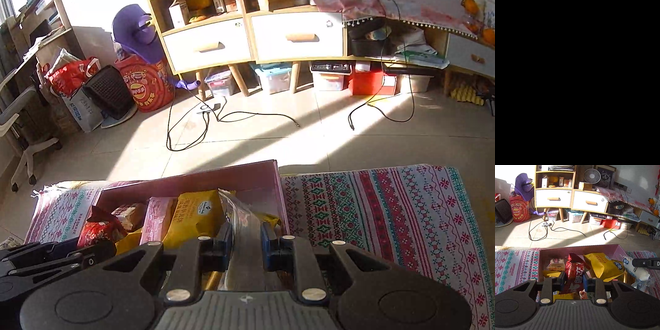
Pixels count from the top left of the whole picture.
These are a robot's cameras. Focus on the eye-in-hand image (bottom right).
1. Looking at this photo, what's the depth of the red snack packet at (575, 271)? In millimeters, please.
around 143 millimeters
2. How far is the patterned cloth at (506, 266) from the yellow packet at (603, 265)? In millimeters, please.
around 264 millimeters
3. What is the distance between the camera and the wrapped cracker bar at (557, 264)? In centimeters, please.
around 22.0 centimeters
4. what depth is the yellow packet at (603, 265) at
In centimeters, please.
around 20.6 centimeters
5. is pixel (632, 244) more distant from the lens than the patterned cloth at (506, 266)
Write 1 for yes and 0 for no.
1
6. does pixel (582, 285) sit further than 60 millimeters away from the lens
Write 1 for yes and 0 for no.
1
